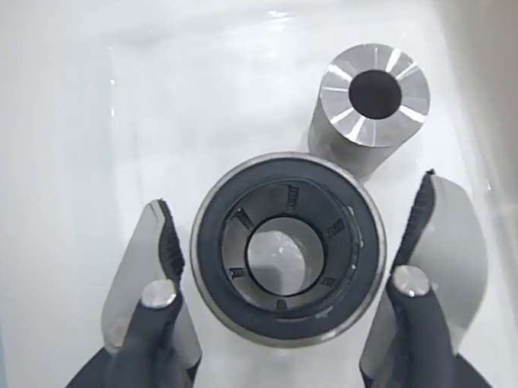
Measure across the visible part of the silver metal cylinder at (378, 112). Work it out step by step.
True size ≈ 3.6 cm
Edge pixels: (320, 84), (415, 131)
Apparent size = √((415 - 320)² + (131 - 84)²) = 106 px
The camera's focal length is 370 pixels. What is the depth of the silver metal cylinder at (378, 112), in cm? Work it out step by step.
Depth = focal length · true size / apparent size = 370 · 3.6 / 106 = 12.6 cm
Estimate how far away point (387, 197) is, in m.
0.17
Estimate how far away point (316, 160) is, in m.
0.10
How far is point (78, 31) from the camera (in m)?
0.17
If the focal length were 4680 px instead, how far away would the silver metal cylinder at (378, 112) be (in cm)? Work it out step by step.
Depth = focal length · true size / apparent size = 4680 · 3.6 / 106 = 158.9 cm
